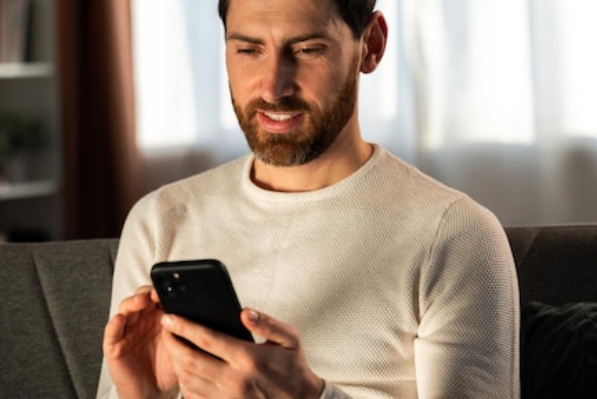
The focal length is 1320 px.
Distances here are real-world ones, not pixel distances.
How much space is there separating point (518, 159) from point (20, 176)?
1752 mm

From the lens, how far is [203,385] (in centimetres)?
140

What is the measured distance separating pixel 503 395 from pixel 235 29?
579mm

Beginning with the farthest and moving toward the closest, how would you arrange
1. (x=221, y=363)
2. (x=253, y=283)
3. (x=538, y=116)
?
(x=538, y=116) > (x=253, y=283) > (x=221, y=363)

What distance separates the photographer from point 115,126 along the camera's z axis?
4.44 m

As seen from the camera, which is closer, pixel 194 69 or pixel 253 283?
pixel 253 283

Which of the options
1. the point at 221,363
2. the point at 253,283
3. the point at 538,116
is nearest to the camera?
the point at 221,363

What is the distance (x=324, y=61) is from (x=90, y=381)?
0.62 metres

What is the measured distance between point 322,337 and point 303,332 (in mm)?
26

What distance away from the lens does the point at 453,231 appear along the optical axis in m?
1.65

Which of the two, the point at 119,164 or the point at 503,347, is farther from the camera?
the point at 119,164

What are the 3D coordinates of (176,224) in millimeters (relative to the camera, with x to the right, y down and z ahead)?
(-167, 34, 1800)

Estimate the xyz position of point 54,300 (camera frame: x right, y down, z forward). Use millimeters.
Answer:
(-368, 152, 1996)

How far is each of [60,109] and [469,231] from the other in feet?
10.2

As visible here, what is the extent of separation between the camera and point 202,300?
1406mm

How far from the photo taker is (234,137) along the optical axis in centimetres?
440

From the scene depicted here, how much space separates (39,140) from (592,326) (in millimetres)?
3138

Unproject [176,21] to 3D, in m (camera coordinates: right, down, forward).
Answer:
(-0.41, -0.60, 4.45)

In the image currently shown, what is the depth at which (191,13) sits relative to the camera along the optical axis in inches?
174

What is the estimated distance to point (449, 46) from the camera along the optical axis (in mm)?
4002

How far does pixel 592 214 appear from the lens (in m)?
3.88

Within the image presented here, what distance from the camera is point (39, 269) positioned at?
202 centimetres

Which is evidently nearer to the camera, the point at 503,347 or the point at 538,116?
the point at 503,347
